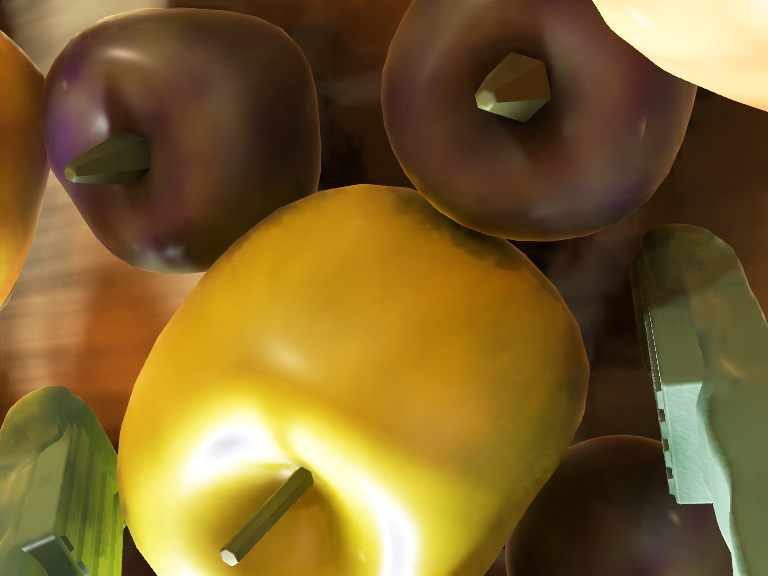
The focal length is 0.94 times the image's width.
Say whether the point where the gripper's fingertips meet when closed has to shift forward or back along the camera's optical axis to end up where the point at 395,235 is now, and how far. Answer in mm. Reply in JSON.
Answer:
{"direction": "back", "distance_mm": 29}

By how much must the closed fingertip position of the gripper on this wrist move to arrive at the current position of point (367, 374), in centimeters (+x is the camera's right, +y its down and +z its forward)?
(0.1, -0.5, -4.5)

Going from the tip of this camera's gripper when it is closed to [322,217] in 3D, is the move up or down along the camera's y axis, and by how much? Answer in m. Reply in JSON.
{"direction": "up", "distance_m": 0.026}

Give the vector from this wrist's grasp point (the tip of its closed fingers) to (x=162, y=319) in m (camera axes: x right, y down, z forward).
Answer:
(-0.052, -0.008, 0.047)

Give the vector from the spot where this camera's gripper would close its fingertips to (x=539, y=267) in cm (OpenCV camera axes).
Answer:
(3.5, -2.0, 1.2)

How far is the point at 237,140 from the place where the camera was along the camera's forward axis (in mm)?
113

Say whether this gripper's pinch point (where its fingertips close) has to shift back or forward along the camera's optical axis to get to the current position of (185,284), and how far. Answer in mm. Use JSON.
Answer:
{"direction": "forward", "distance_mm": 41}

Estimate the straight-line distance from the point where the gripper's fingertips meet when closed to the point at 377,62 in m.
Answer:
0.061

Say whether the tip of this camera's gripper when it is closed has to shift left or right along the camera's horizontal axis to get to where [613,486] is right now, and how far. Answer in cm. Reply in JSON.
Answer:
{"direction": "right", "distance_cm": 4.2}

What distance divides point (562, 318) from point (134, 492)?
2.72 inches

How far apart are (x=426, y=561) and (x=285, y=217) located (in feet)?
0.181

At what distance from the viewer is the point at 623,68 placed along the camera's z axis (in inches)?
3.65

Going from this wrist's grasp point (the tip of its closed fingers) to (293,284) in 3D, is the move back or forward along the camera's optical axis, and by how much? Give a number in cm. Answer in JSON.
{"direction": "back", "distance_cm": 3.6}

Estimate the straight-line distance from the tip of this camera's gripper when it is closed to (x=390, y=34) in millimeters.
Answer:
65

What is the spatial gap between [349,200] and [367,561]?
53mm

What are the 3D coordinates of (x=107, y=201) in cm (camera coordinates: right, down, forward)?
(-4.7, -1.5, 12.2)

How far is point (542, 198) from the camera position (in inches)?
3.84

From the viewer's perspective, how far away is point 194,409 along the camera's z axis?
9.8 centimetres

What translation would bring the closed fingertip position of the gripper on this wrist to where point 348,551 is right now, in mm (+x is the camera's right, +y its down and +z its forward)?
(-2, 21, -34)

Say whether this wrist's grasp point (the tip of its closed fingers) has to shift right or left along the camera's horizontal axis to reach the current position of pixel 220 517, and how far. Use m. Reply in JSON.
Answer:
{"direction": "left", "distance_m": 0.020}
